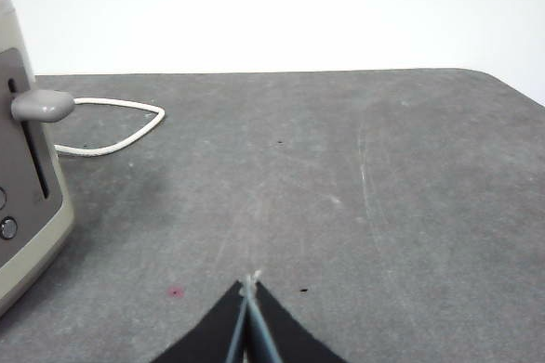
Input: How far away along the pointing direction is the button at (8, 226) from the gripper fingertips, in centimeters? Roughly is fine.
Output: ~12 cm
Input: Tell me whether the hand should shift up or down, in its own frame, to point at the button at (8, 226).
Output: down
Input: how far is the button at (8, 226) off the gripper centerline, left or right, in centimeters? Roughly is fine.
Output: 15 cm left
